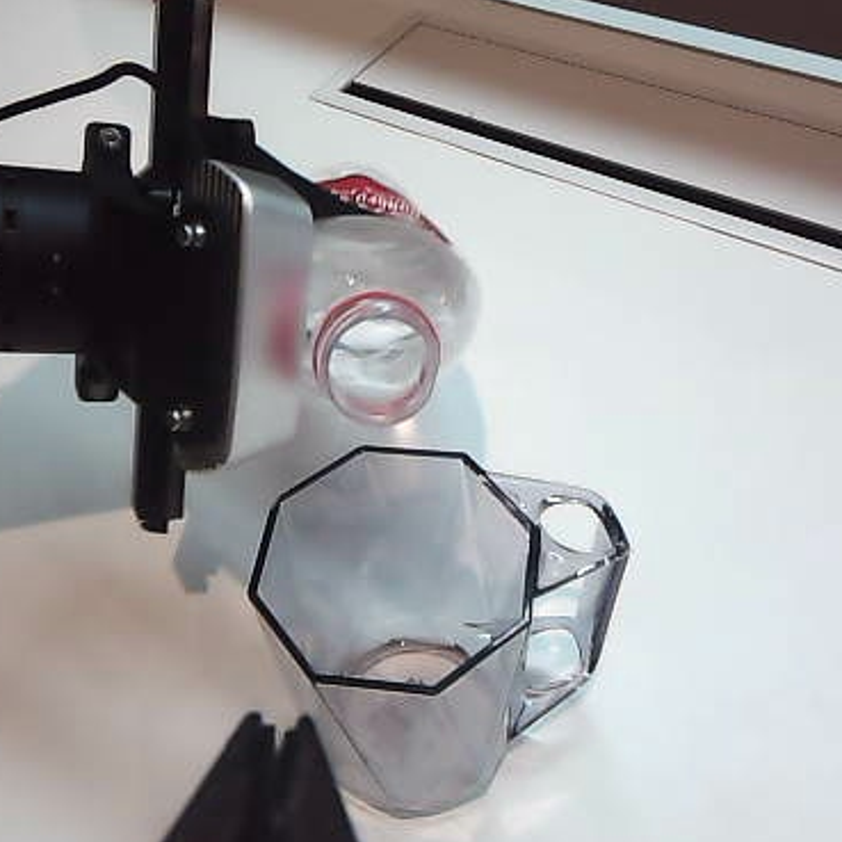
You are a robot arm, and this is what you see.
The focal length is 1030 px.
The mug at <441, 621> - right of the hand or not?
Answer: yes
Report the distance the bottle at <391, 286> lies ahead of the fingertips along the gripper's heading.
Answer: Measured along the approach axis, the fingertips are short of the bottle at <391, 286> by 18.5 cm.
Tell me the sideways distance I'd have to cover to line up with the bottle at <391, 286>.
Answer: To be in line with the bottle at <391, 286>, the fingertips should slide 0.8 cm right.
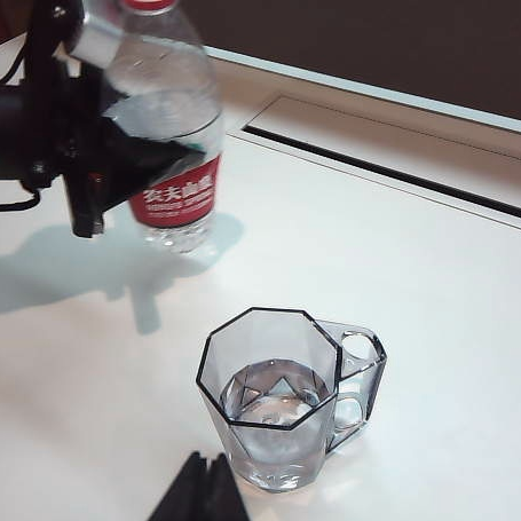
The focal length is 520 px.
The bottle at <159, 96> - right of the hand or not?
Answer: no
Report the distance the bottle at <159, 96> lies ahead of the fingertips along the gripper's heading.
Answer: Measured along the approach axis, the fingertips are short of the bottle at <159, 96> by 25.7 cm.
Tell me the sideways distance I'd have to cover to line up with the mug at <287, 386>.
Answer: To be in line with the mug at <287, 386>, the fingertips should slide 2.4 cm right.
